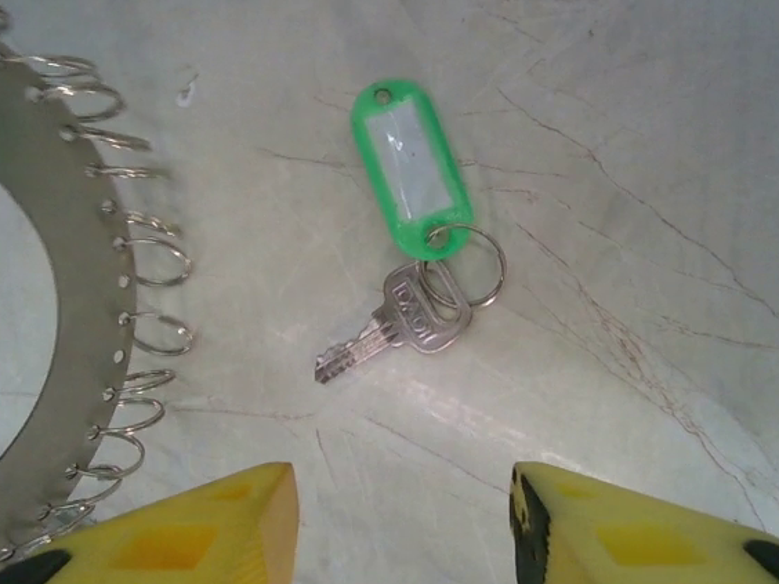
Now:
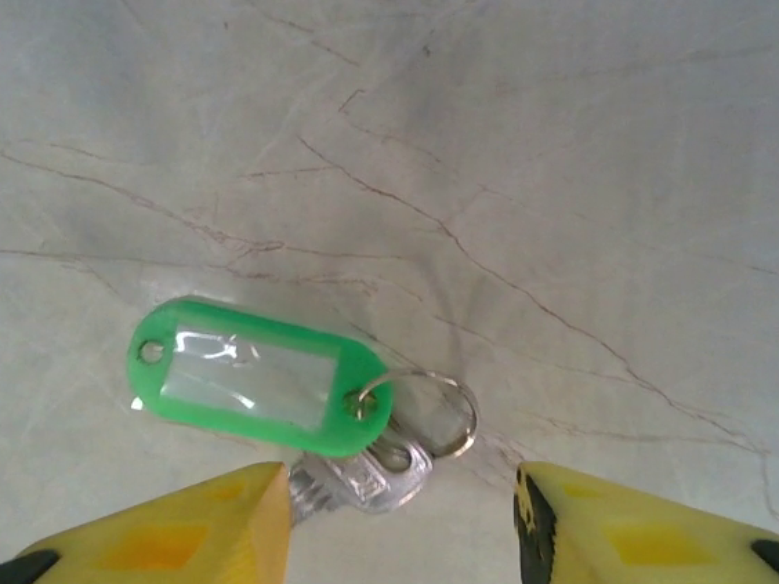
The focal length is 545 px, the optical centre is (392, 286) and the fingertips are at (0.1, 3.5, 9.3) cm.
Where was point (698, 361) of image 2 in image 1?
out of view
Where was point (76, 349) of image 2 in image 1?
[328, 229]
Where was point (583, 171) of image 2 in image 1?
[700, 116]
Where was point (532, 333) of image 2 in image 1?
[653, 240]
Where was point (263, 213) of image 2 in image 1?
[467, 139]
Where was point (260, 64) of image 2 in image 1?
[480, 43]
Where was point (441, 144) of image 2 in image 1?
[594, 95]
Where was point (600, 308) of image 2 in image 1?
[711, 224]
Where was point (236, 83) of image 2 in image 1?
[464, 55]
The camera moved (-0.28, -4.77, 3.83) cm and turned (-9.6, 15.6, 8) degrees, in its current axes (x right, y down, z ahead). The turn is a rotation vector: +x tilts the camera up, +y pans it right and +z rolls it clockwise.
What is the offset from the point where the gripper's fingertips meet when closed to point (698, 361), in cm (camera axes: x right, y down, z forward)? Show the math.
In image 1: out of view, so can't triangulate
Depth by eye ≈ 9.9 cm
Right of the camera = (x - centre x) × depth / focal length = (698 - 392) × 9.9 / 545 = 5.6 cm
Down from the camera = (y - centre y) × depth / focal length = (361 - 286) × 9.9 / 545 = 1.4 cm
Offset = (right, down, depth) - fingertips = (5.6, 1.4, 9.9) - (0.1, 3.5, 9.3) = (5.5, -2.1, 0.6) cm
If I closed now, would that point be between the fingertips? no
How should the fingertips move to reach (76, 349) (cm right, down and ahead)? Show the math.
In image 1: (328, 229)
Lens distortion: small
Corrected for the turn = (328, 229) rotated by (9.6, -15.6, -8) degrees = (148, 148)
Disparity in y = 148 - 349 = -201 px
Pixels from centre = 148 - 286 = -138 px
Depth = (focal length × move down - pixels from centre × move ahead) / disparity = (545 × (-4.77) - (-138) × 3.83) / (-201) = (-2599.65 - (-528.54)) / (-201) = -2071.11 / (-201) = 10.3 cm
Right of the camera = (x - centre x) × depth / focal length = (76 - 392) × 10.3 / 545 = -6.0 cm
Down from the camera = (y - centre y) × depth / focal length = (349 - 286) × 10.3 / 545 = 1.2 cm
Offset = (right, down, depth) - fingertips = (-6.0, 1.2, 10.3) - (0.1, 3.5, 9.3) = (-6.1, -2.3, 1.0) cm
If I closed now, would that point be between the fingertips? no
